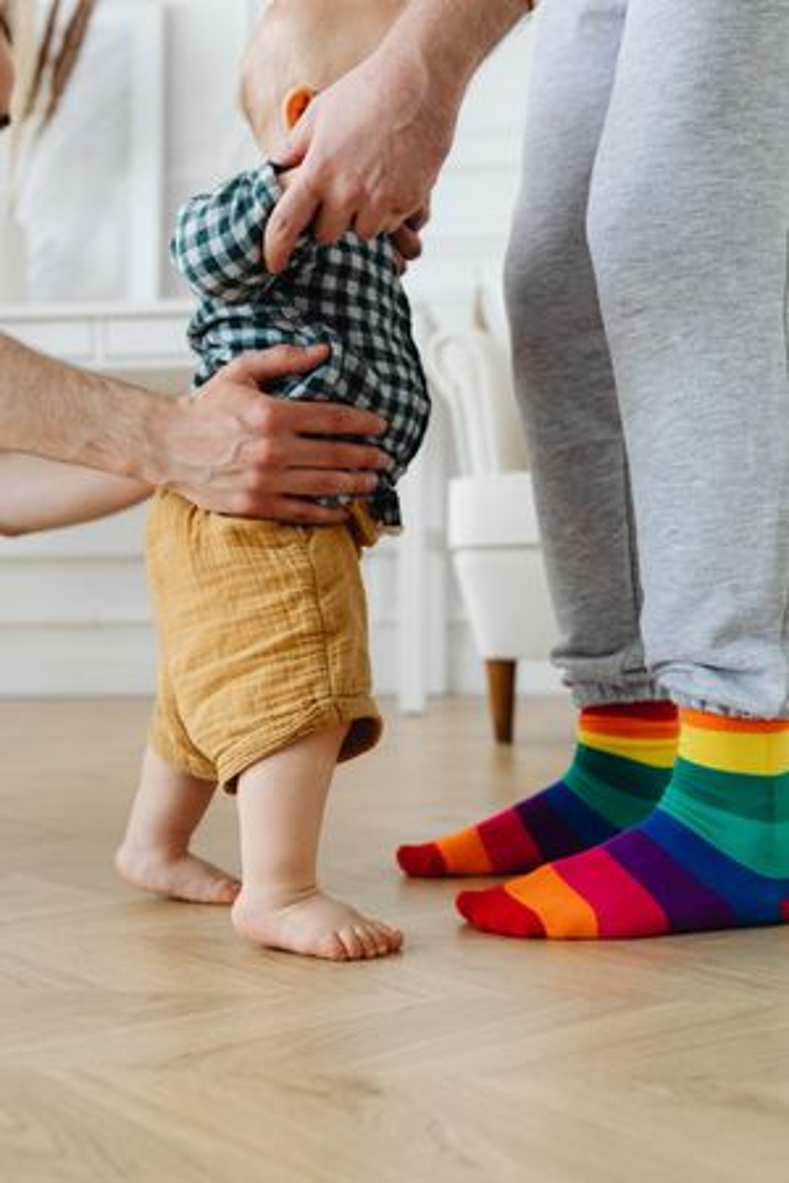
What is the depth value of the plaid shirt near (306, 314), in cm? 162.1cm
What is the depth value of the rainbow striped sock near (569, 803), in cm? 180.2cm
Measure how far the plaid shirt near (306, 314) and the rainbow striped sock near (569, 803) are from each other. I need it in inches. 17.0in
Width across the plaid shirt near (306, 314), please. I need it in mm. 222mm
